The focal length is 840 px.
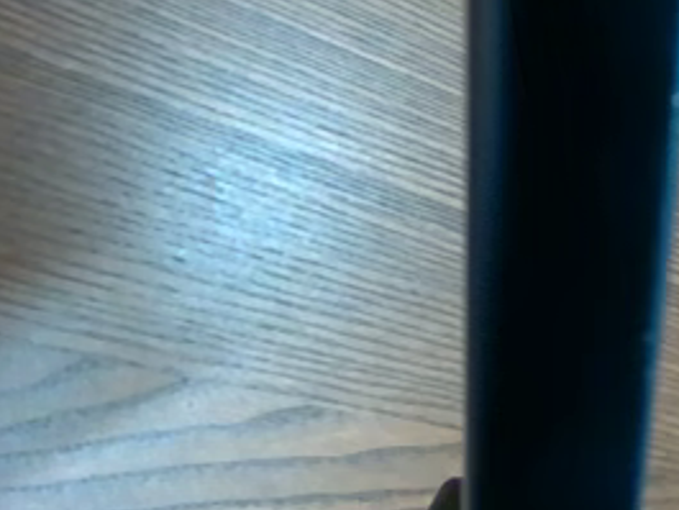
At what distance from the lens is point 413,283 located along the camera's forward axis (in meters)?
0.34

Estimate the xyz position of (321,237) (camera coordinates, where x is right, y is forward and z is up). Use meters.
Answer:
(-0.005, 0.326, 0.007)

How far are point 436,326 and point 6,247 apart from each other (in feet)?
0.52

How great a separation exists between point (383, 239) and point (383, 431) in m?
0.08

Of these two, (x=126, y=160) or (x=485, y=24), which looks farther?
(x=126, y=160)

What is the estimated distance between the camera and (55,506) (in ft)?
1.01

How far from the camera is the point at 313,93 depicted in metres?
0.32

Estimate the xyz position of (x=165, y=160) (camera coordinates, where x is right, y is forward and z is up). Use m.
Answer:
(-0.058, 0.304, 0.033)

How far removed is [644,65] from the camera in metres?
0.04

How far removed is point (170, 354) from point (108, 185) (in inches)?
2.47

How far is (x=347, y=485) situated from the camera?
342mm

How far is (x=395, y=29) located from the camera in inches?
12.83

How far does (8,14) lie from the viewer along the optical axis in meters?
0.28

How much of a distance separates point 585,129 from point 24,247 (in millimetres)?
273

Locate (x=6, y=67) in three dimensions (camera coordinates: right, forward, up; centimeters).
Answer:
(-10.3, 28.6, 5.9)

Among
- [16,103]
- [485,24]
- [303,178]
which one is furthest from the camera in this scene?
[303,178]

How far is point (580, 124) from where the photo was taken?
4.6 centimetres

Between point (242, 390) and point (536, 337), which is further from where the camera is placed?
point (242, 390)

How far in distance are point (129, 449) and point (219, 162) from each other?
105mm

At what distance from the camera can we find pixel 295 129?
1.043 ft

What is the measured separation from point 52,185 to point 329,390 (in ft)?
0.41

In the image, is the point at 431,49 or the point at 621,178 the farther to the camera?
the point at 431,49

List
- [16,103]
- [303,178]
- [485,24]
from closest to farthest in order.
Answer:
[485,24]
[16,103]
[303,178]
